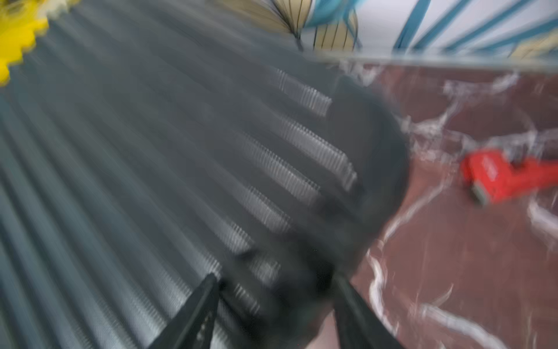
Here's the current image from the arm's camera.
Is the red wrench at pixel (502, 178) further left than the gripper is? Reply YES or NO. NO.
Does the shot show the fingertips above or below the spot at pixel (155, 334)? Above.
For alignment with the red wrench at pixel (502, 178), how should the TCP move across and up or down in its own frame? 27.5 cm right and 2.4 cm down.
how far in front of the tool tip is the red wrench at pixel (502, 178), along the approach About 14.9 cm.
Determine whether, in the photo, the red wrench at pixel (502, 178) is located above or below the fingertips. Above.
